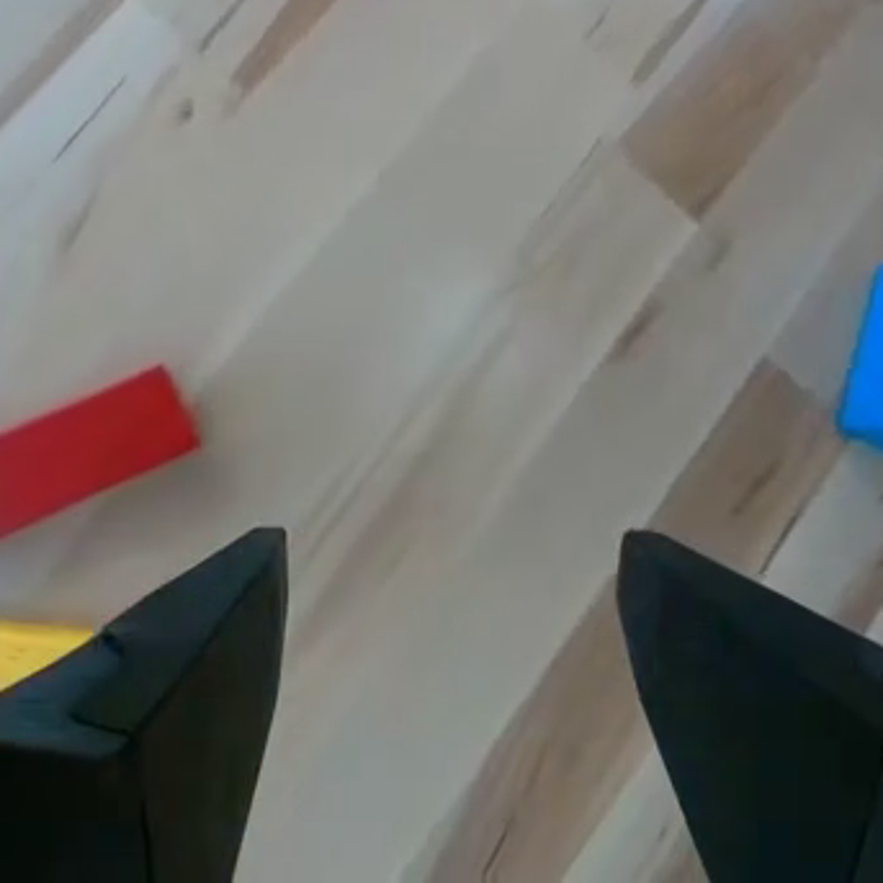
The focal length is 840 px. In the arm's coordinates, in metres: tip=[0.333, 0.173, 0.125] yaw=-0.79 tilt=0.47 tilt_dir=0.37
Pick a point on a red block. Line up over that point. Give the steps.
Red block: at (45, 462)
Where the gripper would land: (334, 528)
Offset right in the image ≈ -0.078 m
Offset up in the image ≈ 0.018 m
Image right, in the arm's axes = (cos(yaw), sin(yaw)) = (cos(-0.79), sin(-0.79)) = (0.704, -0.710)
Image up, in the arm's axes = (-sin(yaw), cos(yaw)) = (0.710, 0.704)
Move = offset right × image right + offset up × image up = -0.078 × (0.704, -0.710) + 0.018 × (0.710, 0.704) = (-0.042, 0.068) m
Target = tip + move = (0.333, 0.173) + (-0.042, 0.068) = (0.291, 0.241) m
Distance to move = √((-0.042)² + 0.068²) = 0.080 m
Lined up to begin with (within 0.02 m)? 0.080 ≥ 0.02, so no
